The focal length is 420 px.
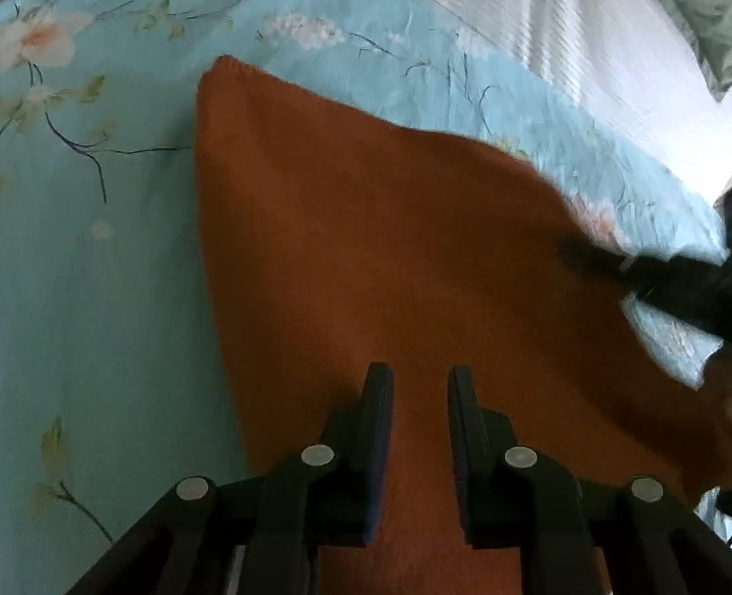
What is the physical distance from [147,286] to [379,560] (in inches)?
5.50

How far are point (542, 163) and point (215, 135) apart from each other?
14.38 inches

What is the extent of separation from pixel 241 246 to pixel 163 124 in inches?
4.79

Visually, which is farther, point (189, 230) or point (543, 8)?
point (543, 8)

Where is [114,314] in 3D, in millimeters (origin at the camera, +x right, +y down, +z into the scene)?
(-105, 9, 151)

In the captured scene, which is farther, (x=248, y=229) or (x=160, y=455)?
(x=248, y=229)

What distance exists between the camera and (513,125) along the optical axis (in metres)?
0.423

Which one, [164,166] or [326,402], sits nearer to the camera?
[326,402]

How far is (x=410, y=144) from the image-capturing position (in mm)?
241

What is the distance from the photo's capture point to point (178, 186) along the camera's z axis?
0.647ft

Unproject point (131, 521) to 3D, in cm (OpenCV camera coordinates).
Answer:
(-8.5, 7.9, 11.3)

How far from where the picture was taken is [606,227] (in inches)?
16.41

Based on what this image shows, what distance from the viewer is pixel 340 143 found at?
0.734 feet

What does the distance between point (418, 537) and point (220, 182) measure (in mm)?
161

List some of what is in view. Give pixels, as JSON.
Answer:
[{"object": "floral bed", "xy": [24, 289]}]

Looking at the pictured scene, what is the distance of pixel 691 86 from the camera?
53.2 centimetres

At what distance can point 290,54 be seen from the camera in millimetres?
300

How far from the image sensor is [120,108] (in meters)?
0.203
